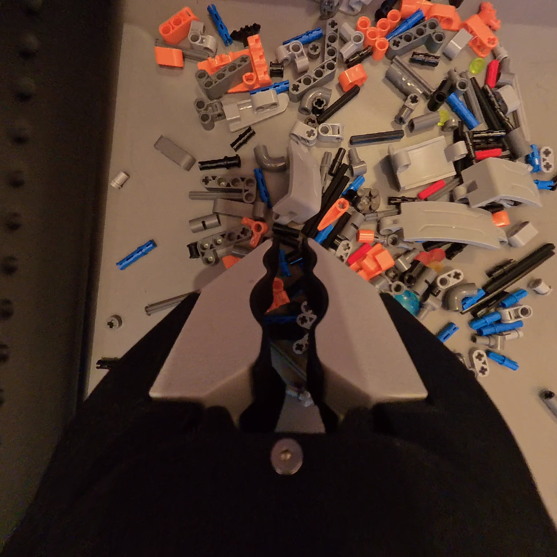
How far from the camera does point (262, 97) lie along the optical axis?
0.152 m

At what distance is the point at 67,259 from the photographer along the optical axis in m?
0.149

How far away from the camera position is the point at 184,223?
0.534 ft

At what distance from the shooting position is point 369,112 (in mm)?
157

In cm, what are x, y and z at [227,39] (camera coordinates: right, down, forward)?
(-2.9, -14.0, 15.5)

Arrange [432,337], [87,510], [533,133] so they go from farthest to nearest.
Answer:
[533,133]
[432,337]
[87,510]

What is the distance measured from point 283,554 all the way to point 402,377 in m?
0.043

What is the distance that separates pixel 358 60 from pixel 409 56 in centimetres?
3.2

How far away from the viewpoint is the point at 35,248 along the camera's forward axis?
0.479 feet

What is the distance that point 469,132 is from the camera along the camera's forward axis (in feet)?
0.479

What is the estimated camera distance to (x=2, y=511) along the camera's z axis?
148 millimetres

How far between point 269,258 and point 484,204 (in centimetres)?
11.9

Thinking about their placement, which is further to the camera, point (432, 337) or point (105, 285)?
point (105, 285)

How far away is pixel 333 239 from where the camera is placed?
15.5 centimetres

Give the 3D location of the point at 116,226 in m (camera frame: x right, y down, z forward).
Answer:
(-0.094, -0.031, 0.164)

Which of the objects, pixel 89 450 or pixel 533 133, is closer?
pixel 89 450

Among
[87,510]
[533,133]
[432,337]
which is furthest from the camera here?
[533,133]

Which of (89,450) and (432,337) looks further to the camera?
(432,337)

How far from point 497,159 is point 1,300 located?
0.875 ft

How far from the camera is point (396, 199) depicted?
0.500 ft

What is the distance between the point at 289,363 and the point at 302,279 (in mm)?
48

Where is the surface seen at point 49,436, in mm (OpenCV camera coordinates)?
(-116, 80, 151)

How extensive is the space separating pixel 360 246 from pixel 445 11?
0.471 feet
